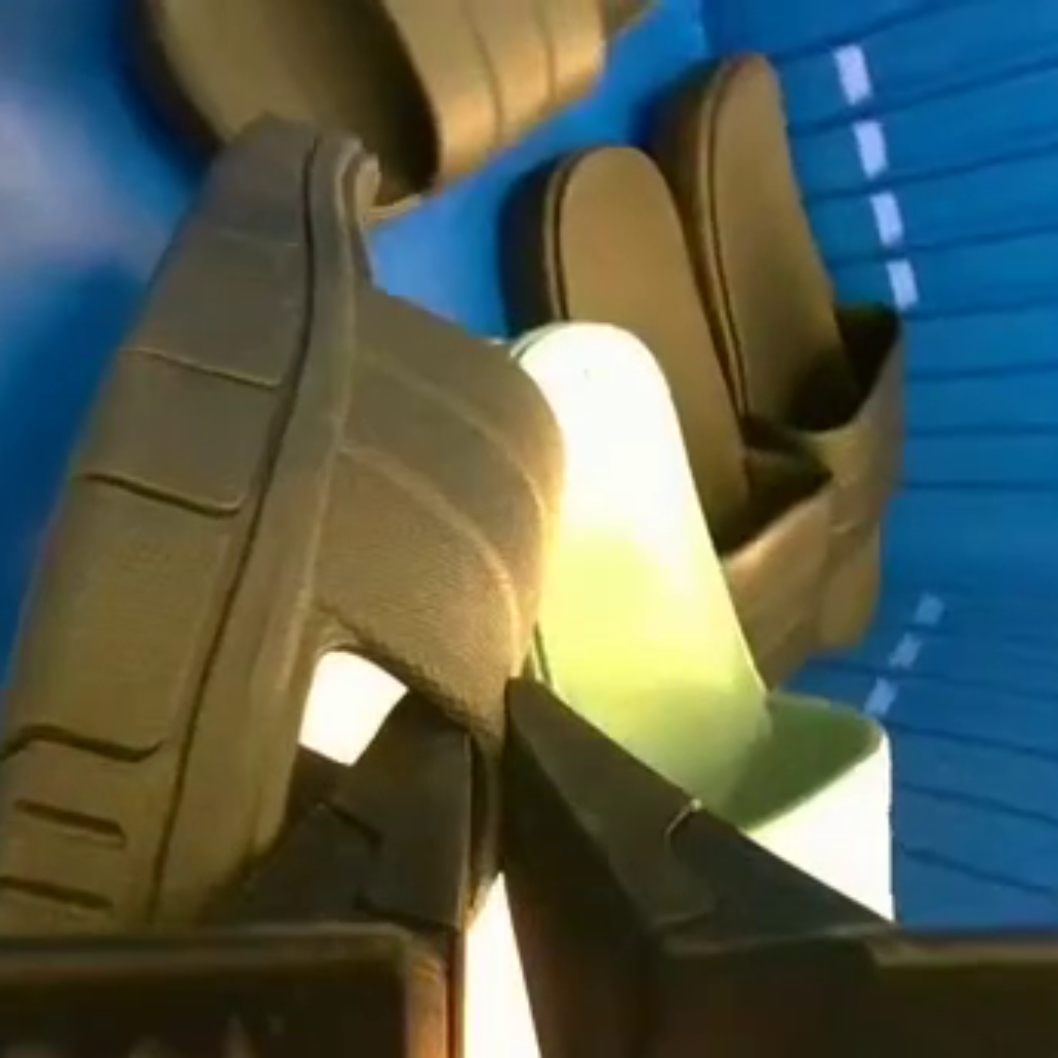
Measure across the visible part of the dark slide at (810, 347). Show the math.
Real span ≈ 21.4 cm
Edges: (710, 75), (879, 534)
Apparent span = sqrt((879 - 710)^2 + (534 - 75)^2) = 489 px
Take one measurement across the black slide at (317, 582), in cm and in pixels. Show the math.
Real span ≈ 4.7 cm
Edges: (60, 509), (528, 643)
Apparent span = sqrt((528 - 60)^2 + (643 - 509)^2) = 487 px
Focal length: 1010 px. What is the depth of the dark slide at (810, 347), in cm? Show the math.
Depth = focal length * real span / apparent span = 1010 * 21.4 / 489 = 44.2 cm
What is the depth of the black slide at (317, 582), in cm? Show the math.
Depth = focal length * real span / apparent span = 1010 * 4.7 / 487 = 9.7 cm
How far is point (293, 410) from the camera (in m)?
0.102
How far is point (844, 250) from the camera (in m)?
0.471
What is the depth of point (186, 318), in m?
0.106
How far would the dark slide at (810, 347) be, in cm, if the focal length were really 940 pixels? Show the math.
Depth = focal length * real span / apparent span = 940 * 21.4 / 489 = 41.1 cm
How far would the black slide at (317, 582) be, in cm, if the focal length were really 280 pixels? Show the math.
Depth = focal length * real span / apparent span = 280 * 4.7 / 487 = 2.7 cm
